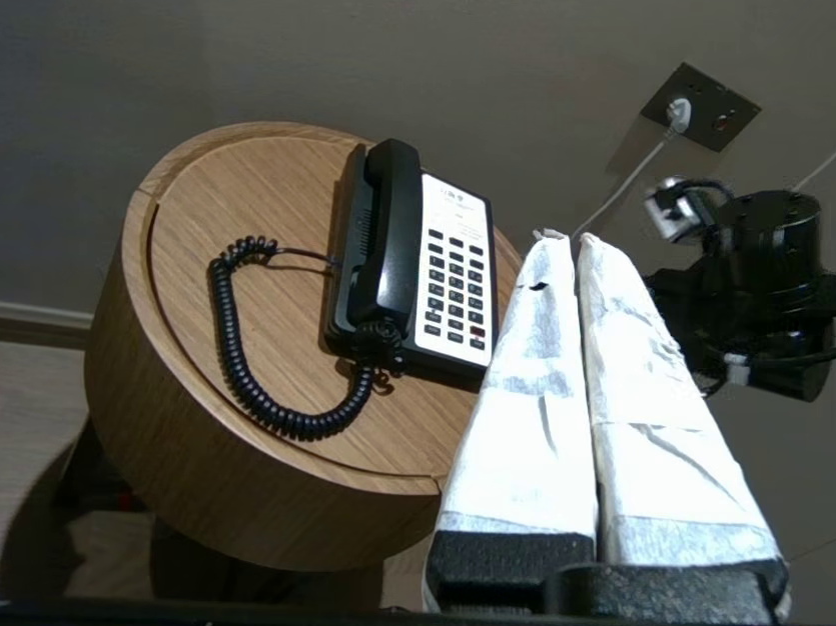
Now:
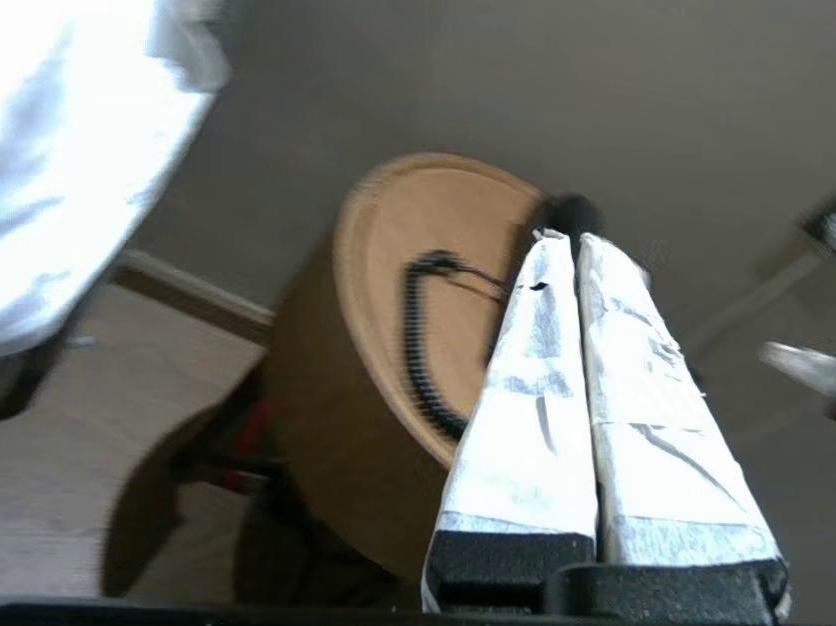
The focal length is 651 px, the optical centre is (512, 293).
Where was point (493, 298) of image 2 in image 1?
[323, 273]
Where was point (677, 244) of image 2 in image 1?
[525, 159]
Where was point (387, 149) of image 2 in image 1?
[188, 124]
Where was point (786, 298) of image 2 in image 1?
[644, 188]
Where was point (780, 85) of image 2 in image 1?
out of view
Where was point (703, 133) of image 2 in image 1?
[520, 41]
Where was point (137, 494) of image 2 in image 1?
[23, 546]
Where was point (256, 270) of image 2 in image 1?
[88, 282]
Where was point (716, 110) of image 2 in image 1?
[527, 15]
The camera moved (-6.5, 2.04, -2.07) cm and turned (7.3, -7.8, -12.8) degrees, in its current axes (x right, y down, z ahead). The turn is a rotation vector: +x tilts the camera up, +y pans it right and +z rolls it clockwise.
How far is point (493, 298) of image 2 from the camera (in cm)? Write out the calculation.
In image 1: (323, 273)
Lens distortion: small
Without the rotation = (323, 273) rotated by (-7.3, 7.8, 12.8) degrees = (415, 324)
Shift in x = 415 - 493 = -78 px
Pixels from centre = 415 - 512 = -97 px
Depth = (focal length × move right - pixels from centre × move ahead) / shift = (651 × (-6.5) - (-97) × (-2.07)) / (-78) = (-4231.5 - 200.79) / (-78) = -4432.29 / (-78) = 56.8 cm
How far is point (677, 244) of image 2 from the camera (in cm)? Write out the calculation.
In image 1: (525, 159)
Lens distortion: small
Without the rotation = (525, 159) rotated by (-7.3, 7.8, 12.8) degrees = (633, 258)
Shift in x = 633 - 677 = -44 px
Pixels from centre = 633 - 512 = 121 px
Depth = (focal length × move right - pixels from centre × move ahead) / shift = (651 × (-6.5) - 121 × (-2.07)) / (-44) = (-4231.5 - (-250.47)) / (-44) = -3981.03 / (-44) = 90.5 cm
